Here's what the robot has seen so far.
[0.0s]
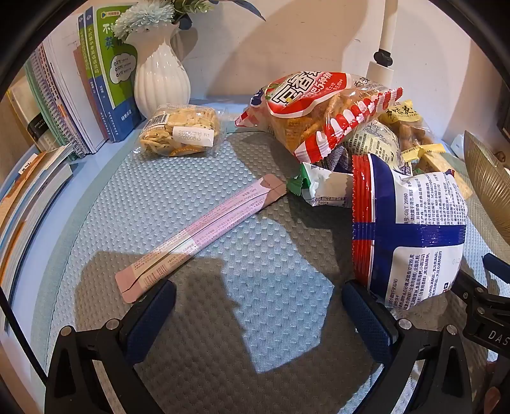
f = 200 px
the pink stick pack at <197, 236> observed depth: 4.7in
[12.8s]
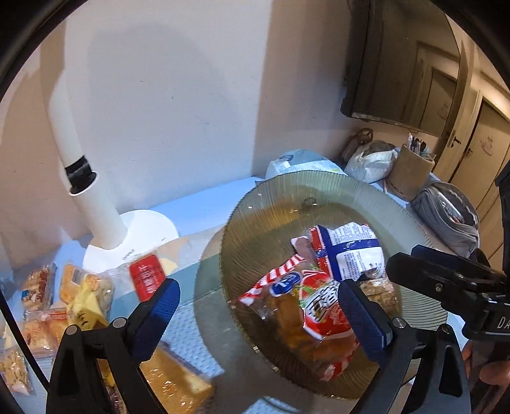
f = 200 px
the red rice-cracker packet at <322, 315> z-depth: 5.4in
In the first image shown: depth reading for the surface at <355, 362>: 3.0in
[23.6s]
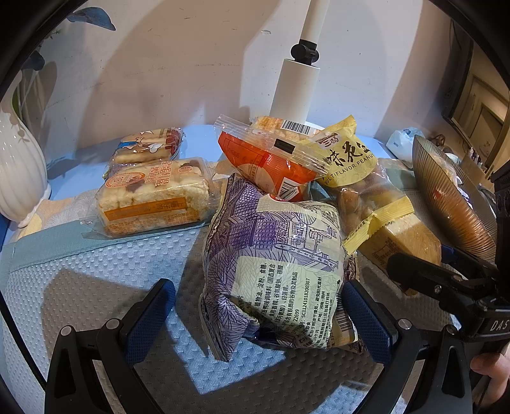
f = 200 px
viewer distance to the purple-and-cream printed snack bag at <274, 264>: 3.1in
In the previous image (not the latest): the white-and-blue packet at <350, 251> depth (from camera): 7.8in
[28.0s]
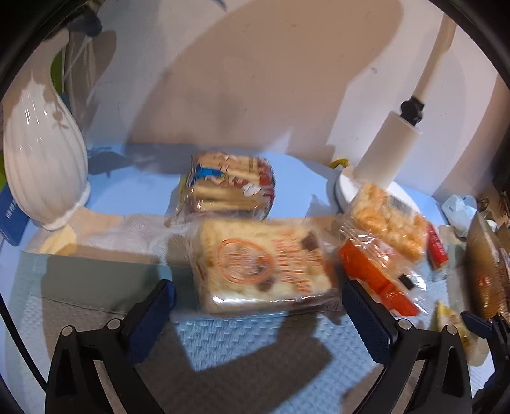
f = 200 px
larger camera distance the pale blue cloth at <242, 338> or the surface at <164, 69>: the surface at <164, 69>
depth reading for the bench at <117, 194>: 6.1in
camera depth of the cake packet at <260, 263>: 3.7in
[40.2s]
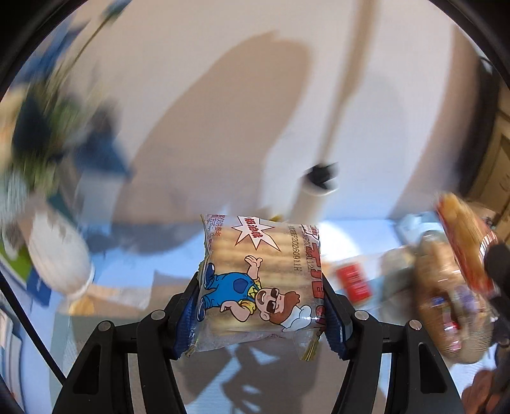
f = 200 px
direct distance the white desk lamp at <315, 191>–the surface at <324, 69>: 6.4in
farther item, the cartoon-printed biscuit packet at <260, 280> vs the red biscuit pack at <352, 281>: the red biscuit pack
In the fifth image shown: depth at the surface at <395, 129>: 9.8in
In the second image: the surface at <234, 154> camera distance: 12.7in
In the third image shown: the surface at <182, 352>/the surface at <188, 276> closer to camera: the surface at <182, 352>
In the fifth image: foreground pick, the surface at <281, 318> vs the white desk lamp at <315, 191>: the surface at <281, 318>
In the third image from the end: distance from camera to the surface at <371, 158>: 4.4in
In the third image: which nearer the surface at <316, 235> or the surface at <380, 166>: the surface at <316, 235>
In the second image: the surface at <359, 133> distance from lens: 16.3in
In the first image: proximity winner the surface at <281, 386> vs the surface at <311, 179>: the surface at <281, 386>
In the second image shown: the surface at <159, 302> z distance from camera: 3.2in
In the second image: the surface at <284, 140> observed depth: 13.9in
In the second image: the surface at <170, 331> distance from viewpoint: 6.8in
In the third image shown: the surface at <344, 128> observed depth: 4.9in
